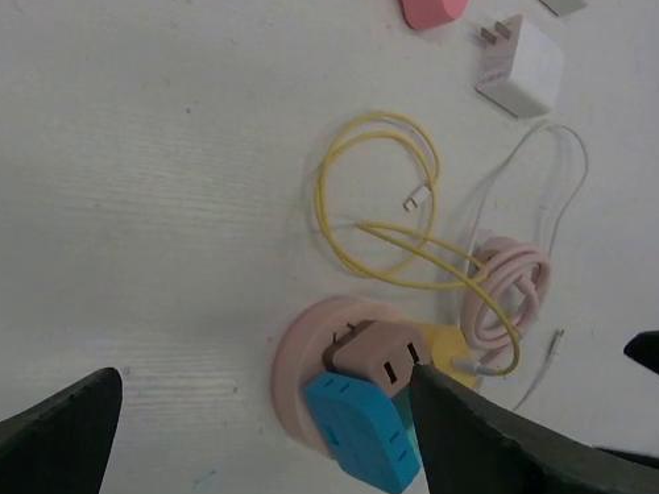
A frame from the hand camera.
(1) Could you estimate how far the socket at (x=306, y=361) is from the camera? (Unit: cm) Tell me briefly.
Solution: In camera coordinates, the socket at (x=306, y=361) has a depth of 29.3 cm.
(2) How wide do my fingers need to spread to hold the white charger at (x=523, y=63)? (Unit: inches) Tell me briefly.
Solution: To fit around the white charger at (x=523, y=63), the fingers should spread 2.5 in.
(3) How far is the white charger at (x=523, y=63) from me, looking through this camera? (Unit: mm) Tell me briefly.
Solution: The white charger at (x=523, y=63) lies at roughly 368 mm from the camera.
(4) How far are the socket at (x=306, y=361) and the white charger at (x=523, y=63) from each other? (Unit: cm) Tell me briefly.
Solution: The estimated distance from the white charger at (x=523, y=63) to the socket at (x=306, y=361) is 26.9 cm.
